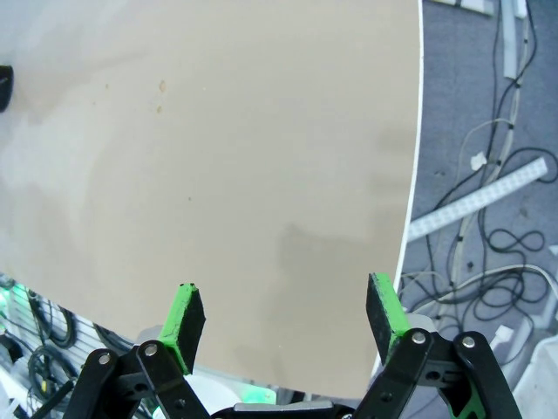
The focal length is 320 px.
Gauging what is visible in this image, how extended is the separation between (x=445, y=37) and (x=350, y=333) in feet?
3.444

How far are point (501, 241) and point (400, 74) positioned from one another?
110.6 cm

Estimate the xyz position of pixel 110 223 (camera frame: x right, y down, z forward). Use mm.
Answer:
(-185, 9, 313)

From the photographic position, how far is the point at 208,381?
477 mm

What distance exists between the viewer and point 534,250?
3.143ft

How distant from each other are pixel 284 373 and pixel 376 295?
0.216m

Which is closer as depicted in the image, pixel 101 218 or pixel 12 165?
pixel 101 218

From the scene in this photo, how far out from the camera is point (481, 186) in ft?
3.201

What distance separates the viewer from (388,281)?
0.124m

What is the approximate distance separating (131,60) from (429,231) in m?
1.068

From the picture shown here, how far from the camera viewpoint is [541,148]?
2.836 feet

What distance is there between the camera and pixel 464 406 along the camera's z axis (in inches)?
3.08

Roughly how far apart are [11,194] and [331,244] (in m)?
0.479

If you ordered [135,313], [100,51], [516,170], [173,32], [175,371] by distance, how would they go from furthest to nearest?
1. [516,170]
2. [135,313]
3. [100,51]
4. [173,32]
5. [175,371]

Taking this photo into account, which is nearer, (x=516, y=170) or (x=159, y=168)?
(x=159, y=168)

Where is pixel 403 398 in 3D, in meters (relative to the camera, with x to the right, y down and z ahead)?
(0.033, 0.049, 0.071)

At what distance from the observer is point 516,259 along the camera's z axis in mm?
990

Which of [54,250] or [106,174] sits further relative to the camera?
[54,250]

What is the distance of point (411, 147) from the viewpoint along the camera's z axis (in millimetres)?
223

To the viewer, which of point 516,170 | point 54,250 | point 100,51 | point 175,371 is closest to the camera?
point 175,371

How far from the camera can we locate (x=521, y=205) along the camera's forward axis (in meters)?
0.945

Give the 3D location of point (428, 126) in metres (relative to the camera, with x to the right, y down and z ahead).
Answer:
(0.505, -0.303, 0.963)

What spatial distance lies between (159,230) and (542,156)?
1263 mm
